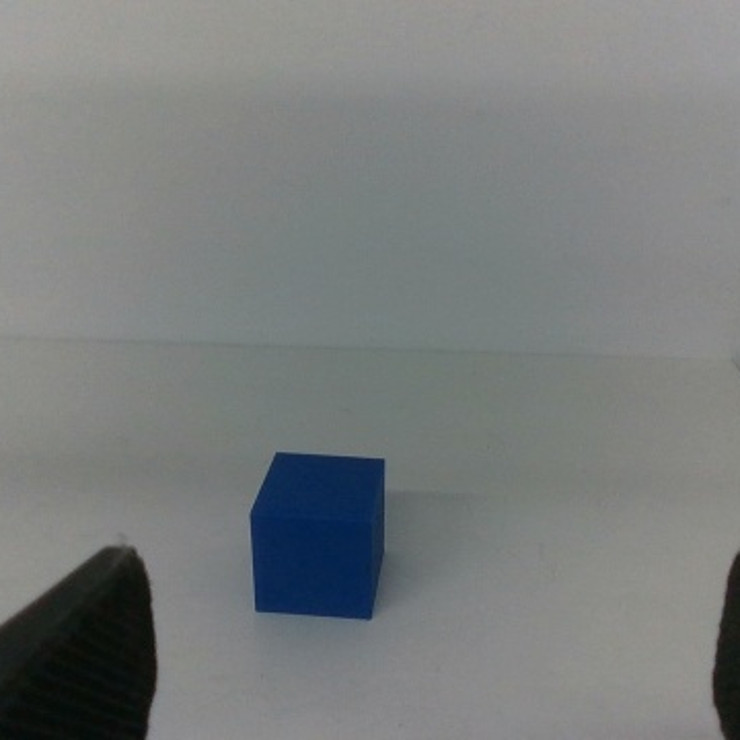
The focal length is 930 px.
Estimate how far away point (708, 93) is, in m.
0.584
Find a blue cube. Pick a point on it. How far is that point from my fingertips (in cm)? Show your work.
Where the fingertips would meet: at (432, 625), depth ≈ 11.9 cm
Blue cube: at (317, 533), depth ≈ 37.5 cm
Forward = object depth - fingertip depth = 37.5 - 11.9 = 25.6 cm
Right of the fingertips ≈ -3.0 cm
Down from the fingertips ≈ 3.2 cm
Straight-line distance = √(forward² + right² + down²) = √(25.6² + (-3.0)² + 3.2²) = 26.0 cm
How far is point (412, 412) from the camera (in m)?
0.574
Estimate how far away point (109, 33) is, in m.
0.582
